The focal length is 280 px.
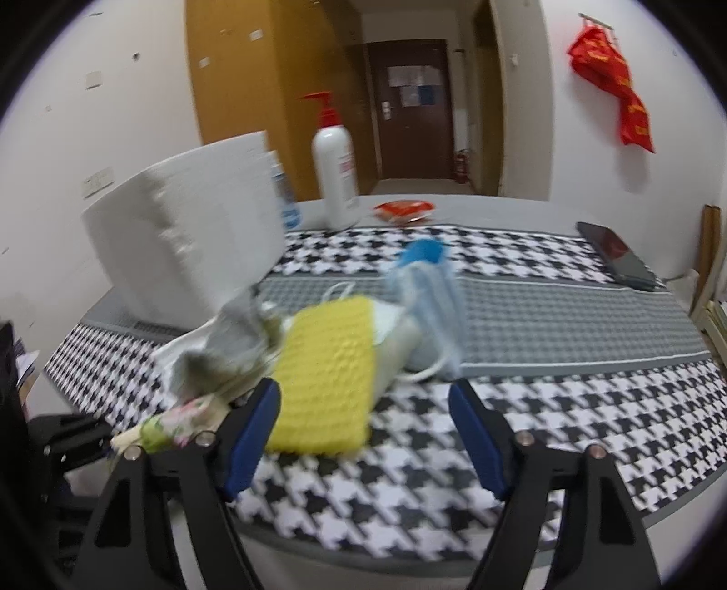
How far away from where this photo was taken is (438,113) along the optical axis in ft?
9.363

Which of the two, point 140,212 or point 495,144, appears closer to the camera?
point 140,212

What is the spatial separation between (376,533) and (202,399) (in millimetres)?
115

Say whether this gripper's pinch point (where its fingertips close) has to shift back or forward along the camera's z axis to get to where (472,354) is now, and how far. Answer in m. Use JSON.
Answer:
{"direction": "forward", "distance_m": 0.056}

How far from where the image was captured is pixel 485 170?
2.302 m

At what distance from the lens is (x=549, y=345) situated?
178mm

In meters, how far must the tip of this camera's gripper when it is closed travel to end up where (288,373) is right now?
0.058

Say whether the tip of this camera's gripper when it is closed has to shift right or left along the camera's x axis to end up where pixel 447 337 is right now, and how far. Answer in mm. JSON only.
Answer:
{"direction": "right", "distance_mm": 45}

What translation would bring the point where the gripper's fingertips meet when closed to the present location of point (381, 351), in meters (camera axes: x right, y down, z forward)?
(0.011, -0.008, 0.054)

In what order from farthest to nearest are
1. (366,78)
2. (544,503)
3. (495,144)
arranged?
(366,78)
(495,144)
(544,503)

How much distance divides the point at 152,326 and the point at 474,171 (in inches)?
129.51

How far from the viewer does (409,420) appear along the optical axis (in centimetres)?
15.3

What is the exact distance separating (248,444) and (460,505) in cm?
10.6

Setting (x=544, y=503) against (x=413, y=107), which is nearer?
(x=544, y=503)

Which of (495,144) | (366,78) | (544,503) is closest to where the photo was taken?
(544,503)

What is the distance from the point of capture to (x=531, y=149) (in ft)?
3.655

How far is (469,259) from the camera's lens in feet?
0.932

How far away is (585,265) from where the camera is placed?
0.255m

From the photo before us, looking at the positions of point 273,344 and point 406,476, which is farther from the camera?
point 273,344

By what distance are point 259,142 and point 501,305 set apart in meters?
0.300

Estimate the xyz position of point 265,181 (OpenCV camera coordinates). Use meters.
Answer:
(-0.112, -0.145, 0.279)

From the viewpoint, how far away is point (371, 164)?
3.105 meters

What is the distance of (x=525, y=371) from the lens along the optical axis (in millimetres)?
165

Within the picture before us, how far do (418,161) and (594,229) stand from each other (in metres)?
3.594

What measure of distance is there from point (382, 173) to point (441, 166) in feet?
2.721

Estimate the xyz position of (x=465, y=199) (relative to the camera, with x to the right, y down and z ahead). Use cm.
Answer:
(17.9, -19.5, 44.3)

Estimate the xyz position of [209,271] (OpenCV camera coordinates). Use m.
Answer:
(-0.135, -0.033, 0.214)
